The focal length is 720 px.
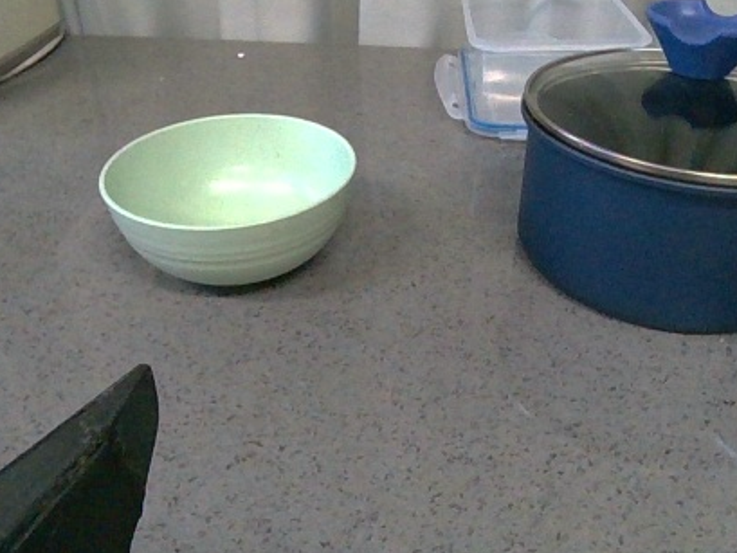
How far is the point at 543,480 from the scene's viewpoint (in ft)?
0.90

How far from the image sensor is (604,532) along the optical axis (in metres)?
0.26

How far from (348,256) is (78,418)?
31.2 centimetres

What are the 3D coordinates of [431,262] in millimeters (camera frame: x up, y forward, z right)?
(8, 394, 35)

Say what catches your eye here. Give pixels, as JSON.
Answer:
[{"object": "glass lid", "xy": [667, 141]}]

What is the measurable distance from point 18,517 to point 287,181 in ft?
1.20

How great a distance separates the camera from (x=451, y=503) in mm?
265

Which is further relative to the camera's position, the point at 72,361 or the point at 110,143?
the point at 110,143

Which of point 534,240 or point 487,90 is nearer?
point 534,240

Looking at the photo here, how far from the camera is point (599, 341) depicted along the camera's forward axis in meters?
0.34

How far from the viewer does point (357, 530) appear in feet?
0.84

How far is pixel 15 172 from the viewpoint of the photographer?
19.44 inches

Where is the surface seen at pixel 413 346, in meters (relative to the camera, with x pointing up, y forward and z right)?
(-0.032, 0.336, 0.021)

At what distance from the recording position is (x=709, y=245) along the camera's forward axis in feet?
1.00

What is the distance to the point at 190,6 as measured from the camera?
2.434ft

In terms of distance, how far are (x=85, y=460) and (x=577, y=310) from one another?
0.31 metres

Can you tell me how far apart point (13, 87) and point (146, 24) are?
17.2cm

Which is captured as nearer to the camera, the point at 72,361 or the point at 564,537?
the point at 564,537
